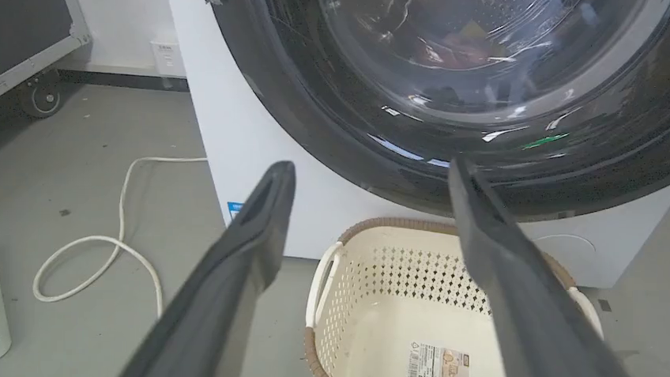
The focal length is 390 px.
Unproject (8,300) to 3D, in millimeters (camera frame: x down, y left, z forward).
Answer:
(177, 516, 664)

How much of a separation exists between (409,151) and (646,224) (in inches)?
13.81

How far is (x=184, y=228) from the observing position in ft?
2.474

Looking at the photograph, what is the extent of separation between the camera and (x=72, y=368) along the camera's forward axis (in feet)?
1.888

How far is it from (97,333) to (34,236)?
28.3 cm

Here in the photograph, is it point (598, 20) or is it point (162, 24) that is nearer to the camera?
point (598, 20)

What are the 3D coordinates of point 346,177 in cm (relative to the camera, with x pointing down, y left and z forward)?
(-1.2, -1.4, 46.0)

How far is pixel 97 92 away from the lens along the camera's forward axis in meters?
1.173

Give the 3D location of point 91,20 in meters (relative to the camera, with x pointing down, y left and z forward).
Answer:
(-0.455, 0.661, 1.056)

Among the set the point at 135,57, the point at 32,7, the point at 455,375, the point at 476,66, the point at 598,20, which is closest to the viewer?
the point at 598,20

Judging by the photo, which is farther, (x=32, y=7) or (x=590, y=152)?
(x=32, y=7)

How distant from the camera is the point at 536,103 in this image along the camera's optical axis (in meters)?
0.390

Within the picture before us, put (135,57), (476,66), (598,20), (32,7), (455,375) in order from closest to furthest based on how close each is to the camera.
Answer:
(598,20), (476,66), (455,375), (32,7), (135,57)

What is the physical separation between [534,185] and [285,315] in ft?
1.340

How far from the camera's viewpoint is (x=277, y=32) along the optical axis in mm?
376

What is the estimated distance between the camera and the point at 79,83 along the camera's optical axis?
3.993 ft

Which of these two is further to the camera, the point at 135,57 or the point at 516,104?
the point at 135,57

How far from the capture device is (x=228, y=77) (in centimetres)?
44.8

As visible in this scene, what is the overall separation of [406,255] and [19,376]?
1.811ft

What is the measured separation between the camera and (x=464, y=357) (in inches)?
21.35

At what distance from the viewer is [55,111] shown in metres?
1.096

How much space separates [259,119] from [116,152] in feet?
2.055

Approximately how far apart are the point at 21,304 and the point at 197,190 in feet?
1.057
